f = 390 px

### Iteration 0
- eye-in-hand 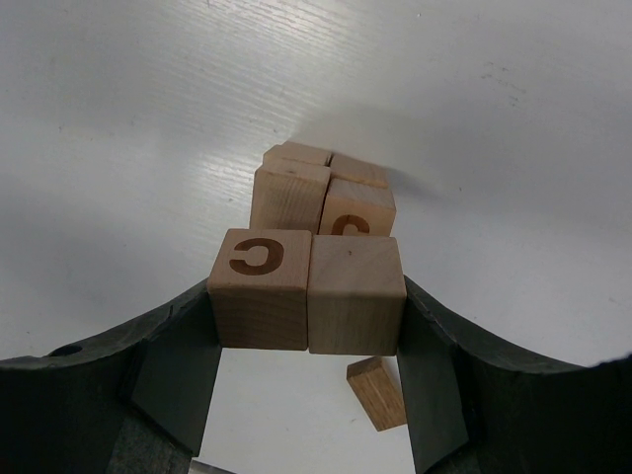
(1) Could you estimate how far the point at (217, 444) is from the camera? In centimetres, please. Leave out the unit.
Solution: 35.0
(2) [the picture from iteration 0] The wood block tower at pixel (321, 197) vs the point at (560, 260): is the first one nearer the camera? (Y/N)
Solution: Y
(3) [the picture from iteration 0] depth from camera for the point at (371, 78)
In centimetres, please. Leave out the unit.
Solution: 22.3

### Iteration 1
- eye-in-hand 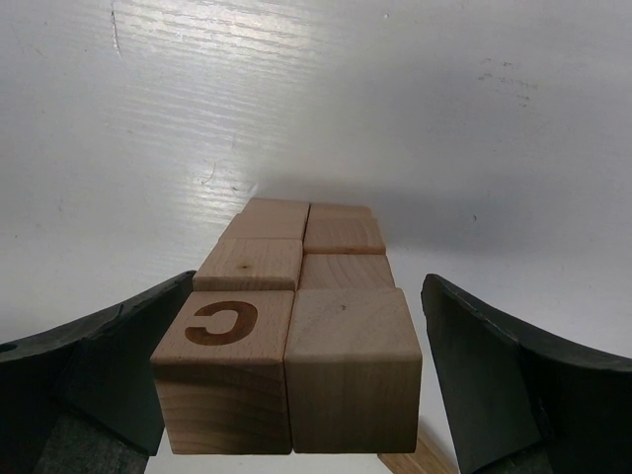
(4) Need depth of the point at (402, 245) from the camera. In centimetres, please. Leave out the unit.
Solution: 20.1
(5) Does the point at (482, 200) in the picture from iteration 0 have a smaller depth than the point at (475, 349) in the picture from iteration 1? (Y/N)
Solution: N

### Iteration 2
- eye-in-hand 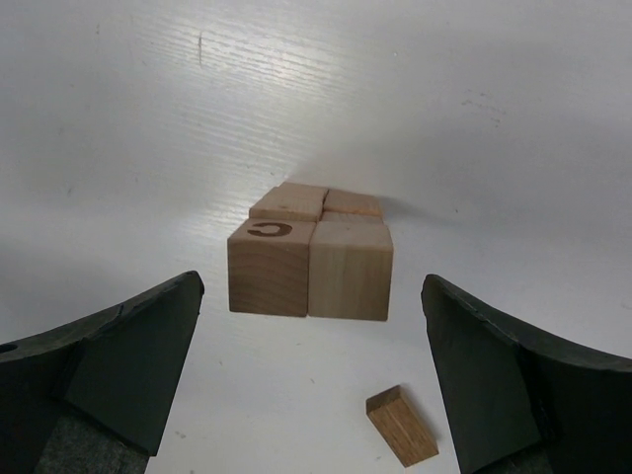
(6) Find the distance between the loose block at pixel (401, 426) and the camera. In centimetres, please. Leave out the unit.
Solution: 28.4
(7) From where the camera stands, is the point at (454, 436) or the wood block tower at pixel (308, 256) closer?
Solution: point at (454, 436)

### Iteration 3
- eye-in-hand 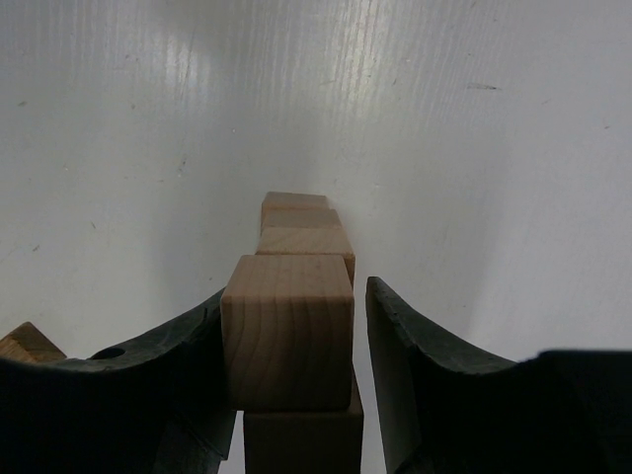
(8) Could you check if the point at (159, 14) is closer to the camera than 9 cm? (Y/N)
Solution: N
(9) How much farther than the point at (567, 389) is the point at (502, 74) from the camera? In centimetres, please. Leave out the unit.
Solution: 15.5
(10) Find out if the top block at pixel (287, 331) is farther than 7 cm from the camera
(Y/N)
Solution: Y
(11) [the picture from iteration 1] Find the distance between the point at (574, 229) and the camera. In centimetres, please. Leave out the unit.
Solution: 19.6
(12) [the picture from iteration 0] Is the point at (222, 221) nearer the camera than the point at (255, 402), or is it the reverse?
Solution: point at (222, 221)
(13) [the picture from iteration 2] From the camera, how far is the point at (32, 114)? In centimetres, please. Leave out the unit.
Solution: 25.2
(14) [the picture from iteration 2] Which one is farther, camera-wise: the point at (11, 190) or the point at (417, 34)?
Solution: point at (11, 190)
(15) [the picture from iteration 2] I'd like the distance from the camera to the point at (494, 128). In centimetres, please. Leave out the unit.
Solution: 23.2
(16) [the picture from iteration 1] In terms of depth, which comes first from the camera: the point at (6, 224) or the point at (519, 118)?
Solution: point at (519, 118)
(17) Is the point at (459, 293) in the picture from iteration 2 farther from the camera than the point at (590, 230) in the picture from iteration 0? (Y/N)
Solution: N
